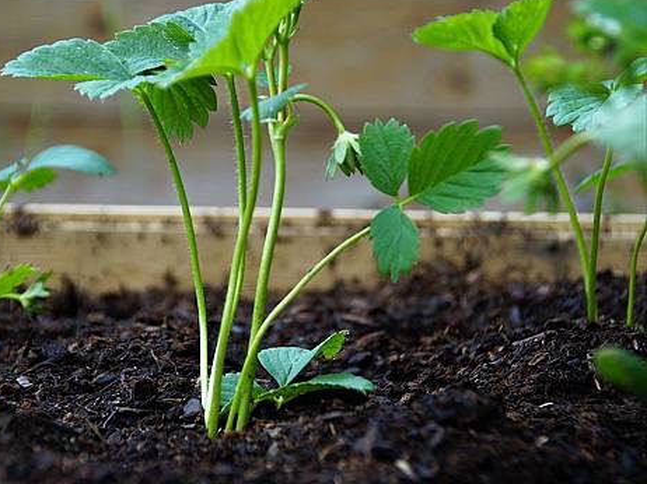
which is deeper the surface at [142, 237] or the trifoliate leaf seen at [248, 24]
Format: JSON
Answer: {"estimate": "surface at [142, 237]"}
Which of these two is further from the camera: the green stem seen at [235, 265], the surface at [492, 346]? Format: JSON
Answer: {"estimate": "surface at [492, 346]"}
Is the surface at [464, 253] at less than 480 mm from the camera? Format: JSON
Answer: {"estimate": false}
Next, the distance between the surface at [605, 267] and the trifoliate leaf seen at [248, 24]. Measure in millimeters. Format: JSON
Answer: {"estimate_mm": 326}
